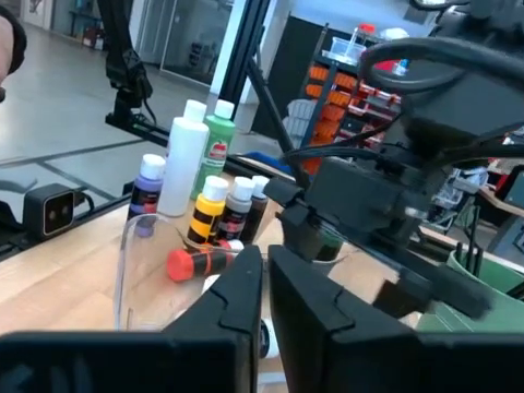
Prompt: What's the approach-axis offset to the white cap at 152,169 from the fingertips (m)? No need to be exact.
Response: 0.31 m.

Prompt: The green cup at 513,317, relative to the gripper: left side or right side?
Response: Right.

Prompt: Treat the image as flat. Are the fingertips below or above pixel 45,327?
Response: Above.

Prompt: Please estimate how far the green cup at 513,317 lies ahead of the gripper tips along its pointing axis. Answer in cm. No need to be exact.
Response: 15 cm.

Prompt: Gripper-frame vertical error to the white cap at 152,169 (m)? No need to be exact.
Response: 0.06 m down.

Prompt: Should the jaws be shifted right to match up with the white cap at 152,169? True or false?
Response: False.

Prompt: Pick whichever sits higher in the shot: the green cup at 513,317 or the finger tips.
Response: The finger tips.

